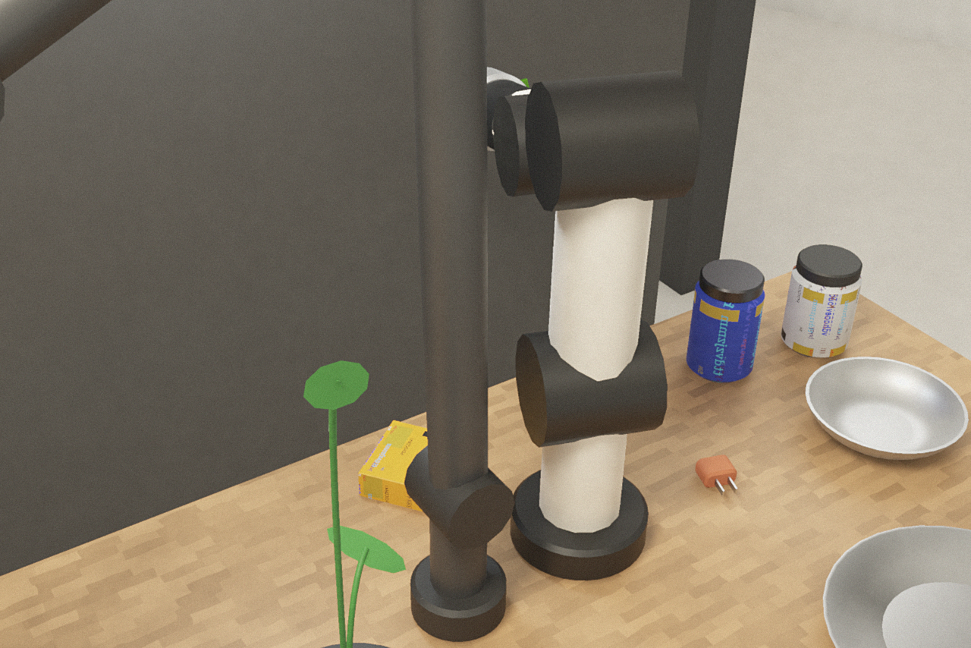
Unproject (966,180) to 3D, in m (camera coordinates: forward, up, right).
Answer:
(3.327, 0.384, 1.292)

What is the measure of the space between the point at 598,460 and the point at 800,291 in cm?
39.5

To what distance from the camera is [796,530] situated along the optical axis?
1.095 metres

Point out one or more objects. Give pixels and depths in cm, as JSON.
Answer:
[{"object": "charger", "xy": [717, 473], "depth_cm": 113.0}, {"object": "jar", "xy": [725, 320], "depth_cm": 122.5}]

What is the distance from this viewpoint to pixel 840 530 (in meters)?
1.095

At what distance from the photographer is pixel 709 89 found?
100.28 inches

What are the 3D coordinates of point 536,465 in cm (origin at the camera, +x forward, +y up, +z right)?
(116.2, -13.3, 4.8)

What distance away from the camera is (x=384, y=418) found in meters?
1.584

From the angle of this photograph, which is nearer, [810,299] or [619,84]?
[619,84]

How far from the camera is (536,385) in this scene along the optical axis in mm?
961

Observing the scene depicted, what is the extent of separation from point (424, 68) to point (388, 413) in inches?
35.43

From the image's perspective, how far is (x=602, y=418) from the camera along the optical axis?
95.7cm

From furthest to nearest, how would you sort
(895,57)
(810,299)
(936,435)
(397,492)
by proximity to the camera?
1. (895,57)
2. (810,299)
3. (936,435)
4. (397,492)

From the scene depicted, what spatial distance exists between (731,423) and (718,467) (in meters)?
0.095

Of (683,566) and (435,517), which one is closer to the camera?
(435,517)

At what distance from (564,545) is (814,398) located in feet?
1.121

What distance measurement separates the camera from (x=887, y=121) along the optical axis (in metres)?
3.638

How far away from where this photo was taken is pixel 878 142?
11.540 feet
